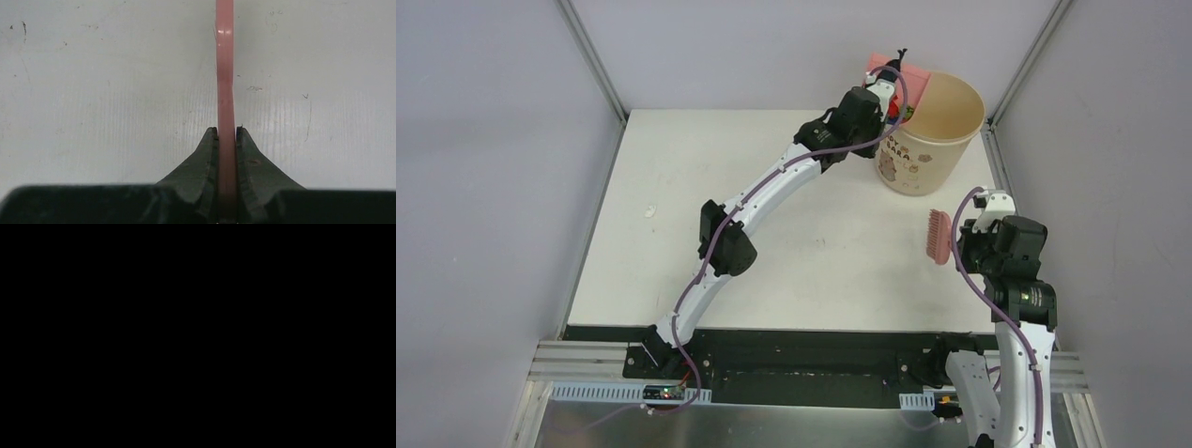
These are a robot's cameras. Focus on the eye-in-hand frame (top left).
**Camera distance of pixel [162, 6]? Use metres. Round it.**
0.35 m

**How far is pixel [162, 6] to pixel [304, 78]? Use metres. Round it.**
0.19 m

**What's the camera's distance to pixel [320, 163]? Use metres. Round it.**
0.32 m

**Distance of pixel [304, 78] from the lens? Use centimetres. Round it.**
32 cm

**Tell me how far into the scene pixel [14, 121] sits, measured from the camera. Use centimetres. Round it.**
37 cm

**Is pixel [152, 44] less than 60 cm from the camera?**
yes

